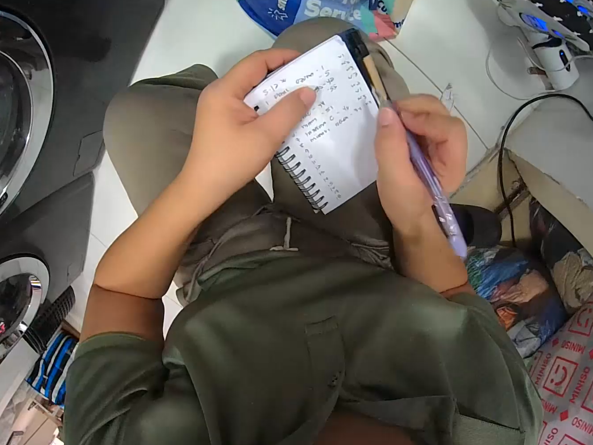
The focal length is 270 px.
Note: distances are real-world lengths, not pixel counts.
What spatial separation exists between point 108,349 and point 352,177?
26.0 centimetres

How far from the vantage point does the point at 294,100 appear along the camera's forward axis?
0.176 metres

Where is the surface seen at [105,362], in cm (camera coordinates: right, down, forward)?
(-15.0, 11.0, 15.6)

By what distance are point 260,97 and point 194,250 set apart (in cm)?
24.3

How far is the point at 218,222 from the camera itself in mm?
355

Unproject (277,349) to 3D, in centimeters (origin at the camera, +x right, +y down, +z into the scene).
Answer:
(-1.3, 9.3, 18.6)

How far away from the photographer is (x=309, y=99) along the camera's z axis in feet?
0.599

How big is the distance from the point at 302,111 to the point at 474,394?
9.55 inches

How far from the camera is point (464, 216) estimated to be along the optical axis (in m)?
0.594

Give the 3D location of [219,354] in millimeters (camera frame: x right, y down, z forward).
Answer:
(-55, 95, 174)

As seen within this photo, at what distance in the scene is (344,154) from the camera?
8.88 inches

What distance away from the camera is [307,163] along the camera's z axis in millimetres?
221

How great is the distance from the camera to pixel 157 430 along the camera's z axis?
0.120m

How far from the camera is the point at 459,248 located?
0.171m

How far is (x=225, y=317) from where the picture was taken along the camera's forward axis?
0.656 ft
